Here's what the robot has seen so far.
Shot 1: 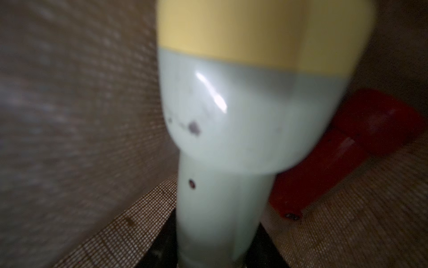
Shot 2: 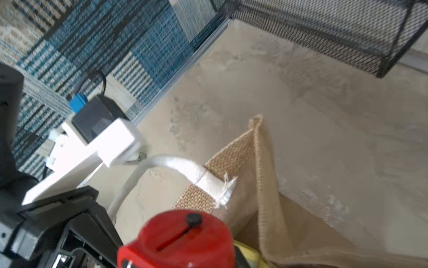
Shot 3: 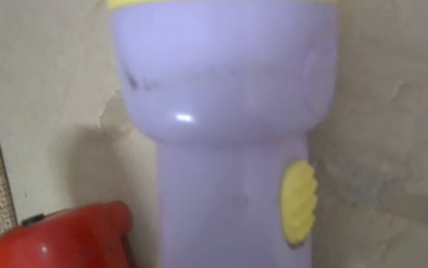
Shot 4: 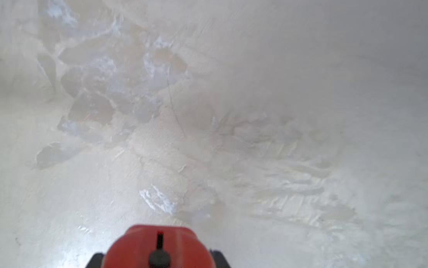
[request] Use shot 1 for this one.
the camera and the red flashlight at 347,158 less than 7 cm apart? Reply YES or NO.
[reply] NO
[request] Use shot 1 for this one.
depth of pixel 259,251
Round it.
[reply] approximately 7 cm
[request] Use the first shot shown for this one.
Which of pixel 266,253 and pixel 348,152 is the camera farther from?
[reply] pixel 348,152
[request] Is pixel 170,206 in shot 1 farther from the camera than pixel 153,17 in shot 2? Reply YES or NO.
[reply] NO
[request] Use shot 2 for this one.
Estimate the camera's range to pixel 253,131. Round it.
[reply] approximately 16 cm
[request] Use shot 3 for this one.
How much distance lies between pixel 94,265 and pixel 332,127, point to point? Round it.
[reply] approximately 8 cm
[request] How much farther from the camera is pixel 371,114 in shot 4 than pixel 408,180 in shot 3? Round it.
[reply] 10 cm
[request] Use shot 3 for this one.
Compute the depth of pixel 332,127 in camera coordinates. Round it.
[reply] approximately 9 cm
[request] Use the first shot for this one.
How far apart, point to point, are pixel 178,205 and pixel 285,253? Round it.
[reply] approximately 13 cm
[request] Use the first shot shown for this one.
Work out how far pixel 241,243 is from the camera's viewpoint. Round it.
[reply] approximately 7 cm
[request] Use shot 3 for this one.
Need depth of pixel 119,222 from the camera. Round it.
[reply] approximately 12 cm
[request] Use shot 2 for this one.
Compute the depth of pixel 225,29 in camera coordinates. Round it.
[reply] approximately 57 cm
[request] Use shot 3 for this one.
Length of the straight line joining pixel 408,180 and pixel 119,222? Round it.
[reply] approximately 9 cm
